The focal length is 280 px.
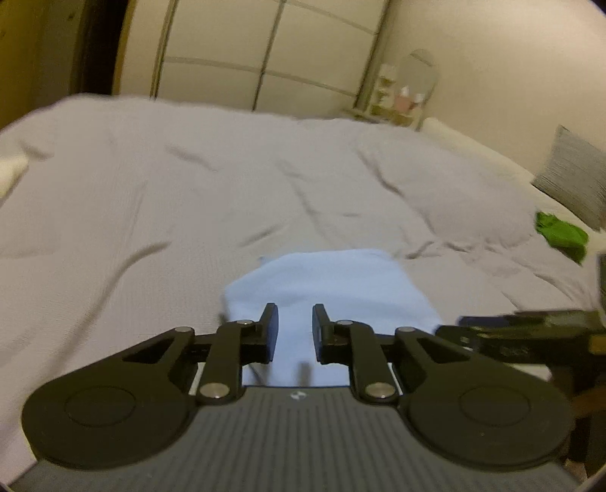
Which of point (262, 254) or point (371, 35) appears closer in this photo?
point (262, 254)

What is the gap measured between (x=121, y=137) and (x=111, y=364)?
568mm

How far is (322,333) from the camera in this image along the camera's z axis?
0.108 metres

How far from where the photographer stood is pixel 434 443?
0.132 ft

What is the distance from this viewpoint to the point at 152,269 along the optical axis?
0.249 metres

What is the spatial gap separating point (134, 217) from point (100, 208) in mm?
54

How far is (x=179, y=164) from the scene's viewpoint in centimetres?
46.3

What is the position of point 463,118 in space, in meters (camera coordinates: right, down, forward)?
(1.006, -0.745, 1.364)

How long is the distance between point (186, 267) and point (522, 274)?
66.0 centimetres

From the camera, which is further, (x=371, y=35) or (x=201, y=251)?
(x=371, y=35)

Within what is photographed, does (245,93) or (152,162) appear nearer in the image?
(152,162)

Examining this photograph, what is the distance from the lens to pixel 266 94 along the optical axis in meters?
1.874

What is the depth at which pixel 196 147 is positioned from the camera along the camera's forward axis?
21.39 inches

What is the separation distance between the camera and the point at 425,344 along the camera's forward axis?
0.283 ft

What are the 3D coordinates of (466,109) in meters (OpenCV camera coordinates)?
(1.023, -0.792, 1.333)

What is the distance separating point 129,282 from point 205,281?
7.4 centimetres

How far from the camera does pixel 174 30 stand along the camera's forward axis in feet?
4.485

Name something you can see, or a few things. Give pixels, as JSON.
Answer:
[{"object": "grey pillow", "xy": [575, 177]}]
